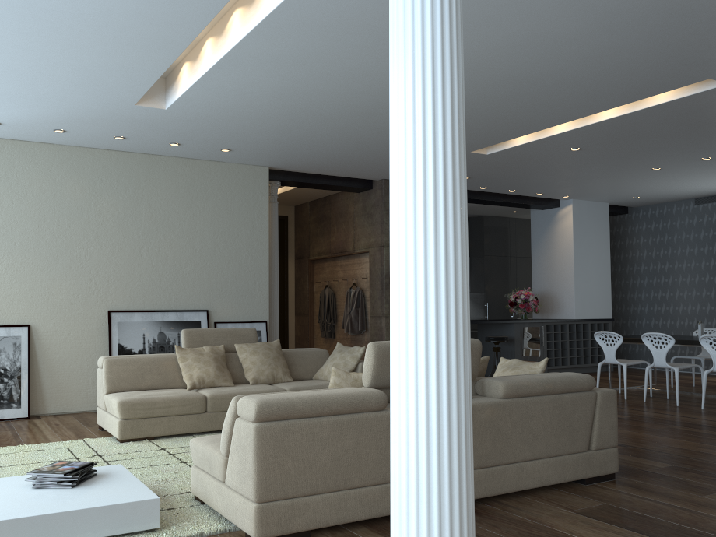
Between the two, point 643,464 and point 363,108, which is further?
point 363,108

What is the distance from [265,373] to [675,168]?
6.25 meters

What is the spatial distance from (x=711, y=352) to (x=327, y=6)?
5.78 metres

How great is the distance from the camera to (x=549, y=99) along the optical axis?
623 cm

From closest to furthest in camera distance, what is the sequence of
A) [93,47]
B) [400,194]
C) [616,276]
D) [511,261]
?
[400,194] → [93,47] → [616,276] → [511,261]

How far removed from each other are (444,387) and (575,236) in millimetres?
11093

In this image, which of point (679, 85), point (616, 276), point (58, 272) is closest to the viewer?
point (679, 85)

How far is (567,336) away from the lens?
1173cm

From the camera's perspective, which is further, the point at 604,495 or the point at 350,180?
the point at 350,180

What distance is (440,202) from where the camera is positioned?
1449mm

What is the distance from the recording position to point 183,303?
8.31m

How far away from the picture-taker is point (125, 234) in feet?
26.3

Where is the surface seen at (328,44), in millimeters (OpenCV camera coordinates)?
(-212, -1582, 4894)

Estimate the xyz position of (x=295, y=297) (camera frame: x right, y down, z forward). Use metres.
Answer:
(-1.12, 0.52, 12.30)

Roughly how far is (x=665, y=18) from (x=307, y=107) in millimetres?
3111

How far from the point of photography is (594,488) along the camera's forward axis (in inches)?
170

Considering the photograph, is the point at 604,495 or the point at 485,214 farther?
the point at 485,214

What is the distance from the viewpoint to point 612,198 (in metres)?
11.8

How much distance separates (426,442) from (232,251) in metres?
7.48

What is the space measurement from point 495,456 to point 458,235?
2.83 m

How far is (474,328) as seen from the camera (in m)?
13.6

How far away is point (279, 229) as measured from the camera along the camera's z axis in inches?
486

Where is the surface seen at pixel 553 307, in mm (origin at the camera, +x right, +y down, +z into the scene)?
(3450, 693, 12206)
